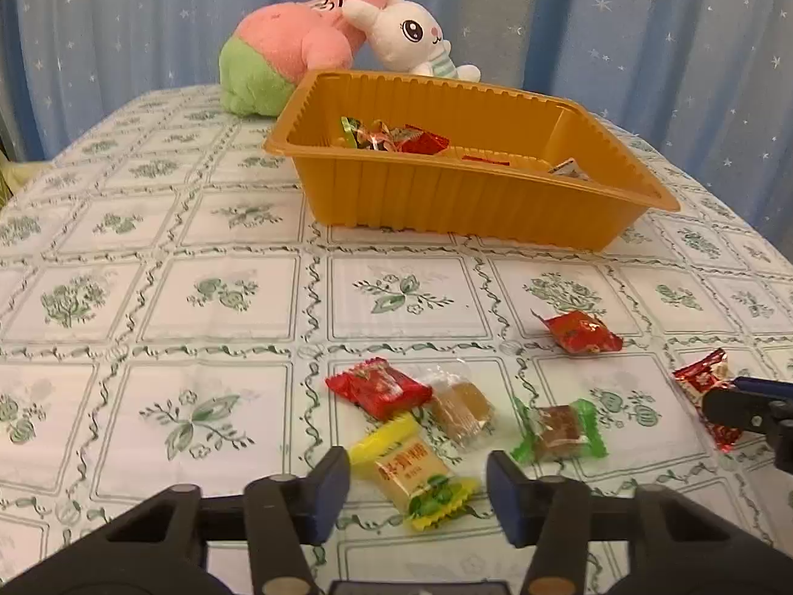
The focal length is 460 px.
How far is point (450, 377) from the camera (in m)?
0.21
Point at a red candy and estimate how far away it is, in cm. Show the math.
Pixel: (372, 385)
Edge pixels: (364, 410), (391, 367)
Size in pixels = sqrt((391 - 364)^2 + (410 - 367)^2) = 51 px
Physical size: about 2.1 cm
Depth = focal length * physical size / size in pixels = 460 * 2.1 / 51 = 18.9 cm
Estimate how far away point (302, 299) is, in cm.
23.3
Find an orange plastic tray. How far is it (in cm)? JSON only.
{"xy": [443, 192], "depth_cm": 26.1}
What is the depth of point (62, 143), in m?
0.82
